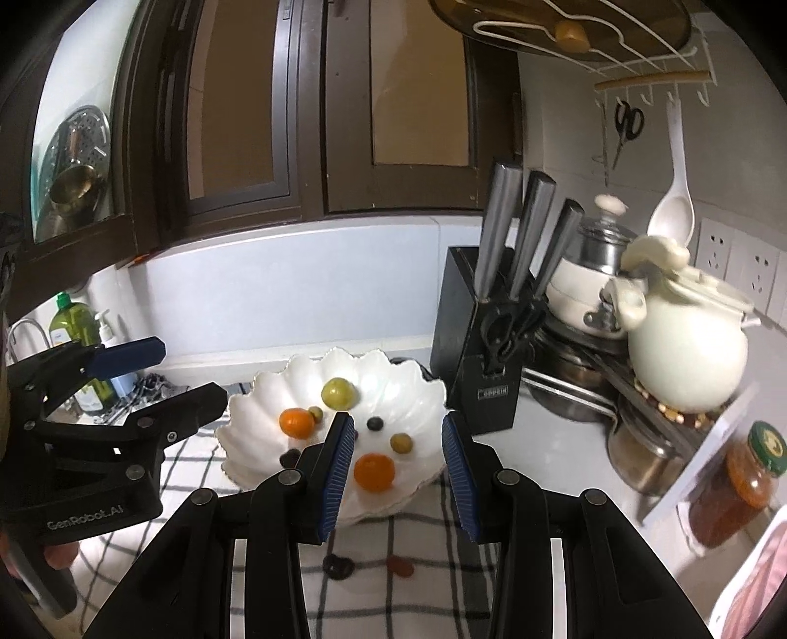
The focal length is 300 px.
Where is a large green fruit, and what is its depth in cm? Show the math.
Location: (340, 392)
Edge pixels: (325, 383), (353, 406)
Size in pixels = √((353 − 325)² + (406 − 383)²) = 36 px
Actual size ≈ 5.1 cm
Distance = focal length × actual size / size in pixels = 300 × 5.1 / 36 = 42.5 cm
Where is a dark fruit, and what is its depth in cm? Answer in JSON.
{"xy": [338, 566], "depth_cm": 21.2}
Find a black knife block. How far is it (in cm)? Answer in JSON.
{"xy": [468, 344], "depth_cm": 32.6}
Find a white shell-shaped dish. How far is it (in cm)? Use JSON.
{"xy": [276, 393], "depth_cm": 40.7}
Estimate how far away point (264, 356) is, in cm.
48.6
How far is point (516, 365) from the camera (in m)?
0.353
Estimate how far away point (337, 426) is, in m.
0.109
